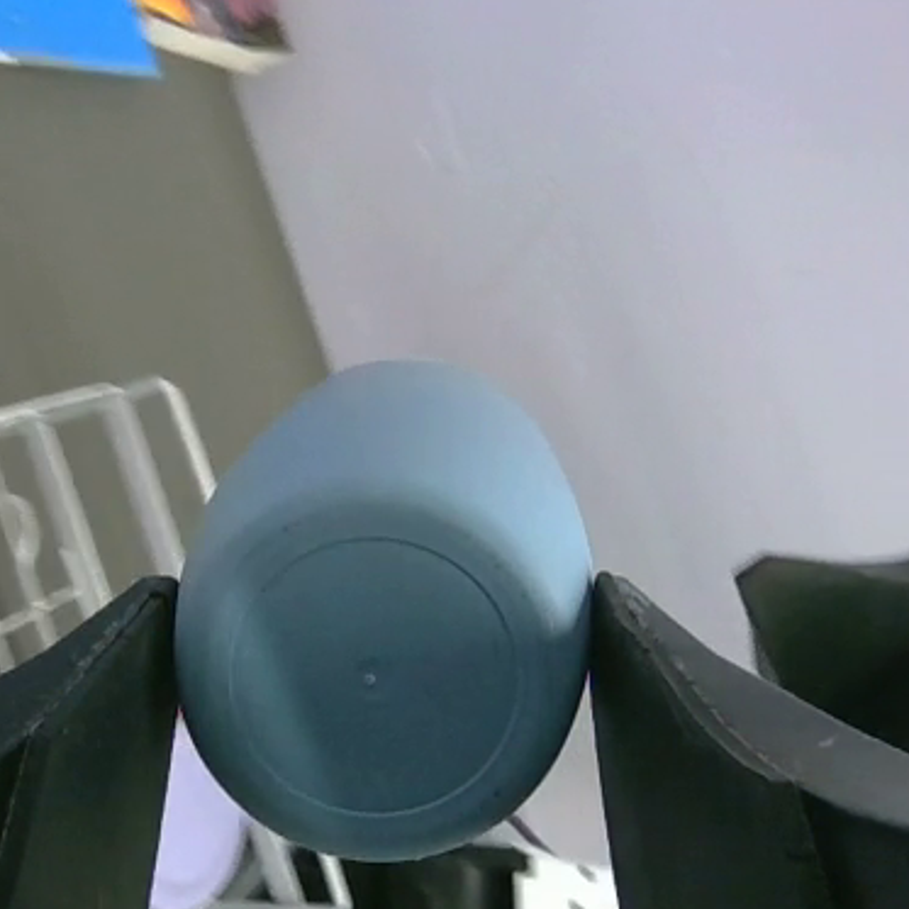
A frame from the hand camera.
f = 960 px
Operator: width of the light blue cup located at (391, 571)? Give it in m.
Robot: 0.053
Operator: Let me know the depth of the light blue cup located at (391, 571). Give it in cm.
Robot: 11.8
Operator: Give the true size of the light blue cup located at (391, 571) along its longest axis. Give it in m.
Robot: 0.081
